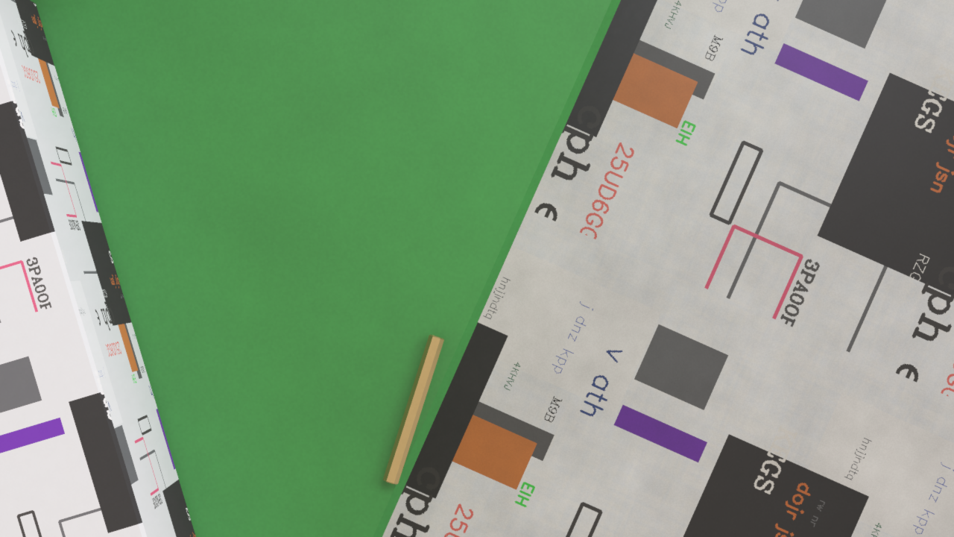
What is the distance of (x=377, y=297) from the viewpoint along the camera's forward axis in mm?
468

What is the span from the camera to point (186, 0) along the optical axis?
468 mm

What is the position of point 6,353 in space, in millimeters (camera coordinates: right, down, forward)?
(-95, 17, 411)

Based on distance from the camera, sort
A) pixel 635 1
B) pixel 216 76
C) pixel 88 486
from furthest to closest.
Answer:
1. pixel 635 1
2. pixel 216 76
3. pixel 88 486

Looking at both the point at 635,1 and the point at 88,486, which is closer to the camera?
the point at 88,486

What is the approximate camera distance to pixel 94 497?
411mm

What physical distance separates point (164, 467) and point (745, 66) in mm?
784

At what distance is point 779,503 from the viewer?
1.187m

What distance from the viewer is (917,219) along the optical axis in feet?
3.891

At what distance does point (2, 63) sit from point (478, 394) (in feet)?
2.592

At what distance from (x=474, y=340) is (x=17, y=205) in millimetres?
783

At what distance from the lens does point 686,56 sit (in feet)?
3.890

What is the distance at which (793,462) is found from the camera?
1187 mm

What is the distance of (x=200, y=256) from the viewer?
468 millimetres

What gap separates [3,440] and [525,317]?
30.93 inches

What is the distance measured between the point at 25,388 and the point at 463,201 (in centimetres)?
11.3

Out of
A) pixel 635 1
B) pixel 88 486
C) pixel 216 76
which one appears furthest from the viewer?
pixel 635 1

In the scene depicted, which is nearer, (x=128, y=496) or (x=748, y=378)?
(x=128, y=496)

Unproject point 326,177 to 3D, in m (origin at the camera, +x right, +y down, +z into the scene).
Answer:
(-0.035, -0.021, 0.468)

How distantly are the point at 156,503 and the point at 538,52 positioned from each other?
13.4 centimetres

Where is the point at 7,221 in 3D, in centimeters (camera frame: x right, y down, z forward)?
(-9.5, -0.9, 41.1)

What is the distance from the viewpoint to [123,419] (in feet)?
1.389

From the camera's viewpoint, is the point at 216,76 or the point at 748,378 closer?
the point at 216,76
